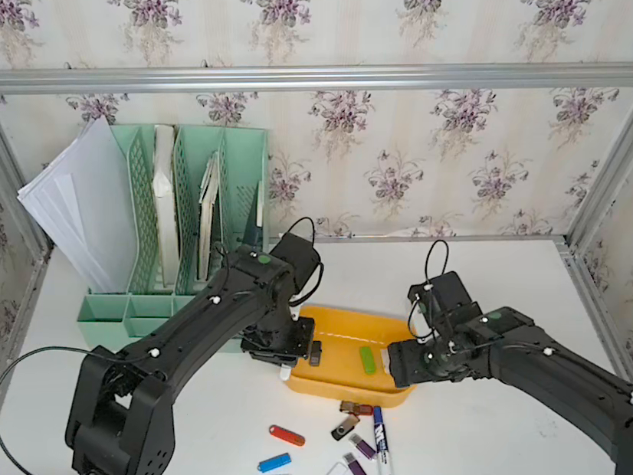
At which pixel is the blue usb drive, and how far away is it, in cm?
(282, 461), 90.7 cm
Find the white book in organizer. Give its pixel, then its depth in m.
(164, 185), 0.943 m
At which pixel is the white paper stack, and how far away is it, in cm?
(86, 196), 96.0 cm
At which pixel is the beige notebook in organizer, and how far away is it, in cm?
(209, 187), 102.3 cm
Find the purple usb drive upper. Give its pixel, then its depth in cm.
(360, 445), 92.8 cm
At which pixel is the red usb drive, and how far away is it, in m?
(283, 434), 0.952 m
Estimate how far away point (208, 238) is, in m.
1.060
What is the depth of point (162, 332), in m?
0.566
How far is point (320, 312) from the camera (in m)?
1.066
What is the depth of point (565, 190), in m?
1.194
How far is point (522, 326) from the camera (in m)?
0.637
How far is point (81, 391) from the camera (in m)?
0.537
